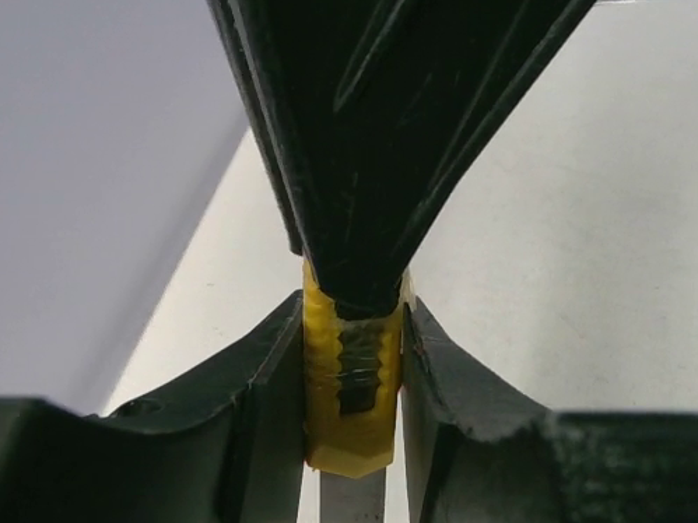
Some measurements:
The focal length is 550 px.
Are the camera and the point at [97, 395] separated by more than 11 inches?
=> yes
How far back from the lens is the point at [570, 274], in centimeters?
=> Looks like 43.7 centimeters.
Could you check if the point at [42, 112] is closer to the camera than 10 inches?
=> no
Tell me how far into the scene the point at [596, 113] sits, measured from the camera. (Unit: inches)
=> It's roughly 20.0 inches from the lens.
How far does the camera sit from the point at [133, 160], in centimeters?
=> Maybe 55.2 centimeters.
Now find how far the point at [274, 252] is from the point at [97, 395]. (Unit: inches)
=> I'd say 8.5 inches.
